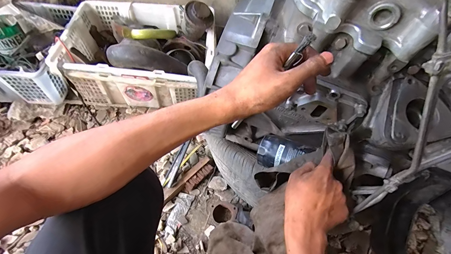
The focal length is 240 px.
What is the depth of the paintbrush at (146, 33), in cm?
75.0
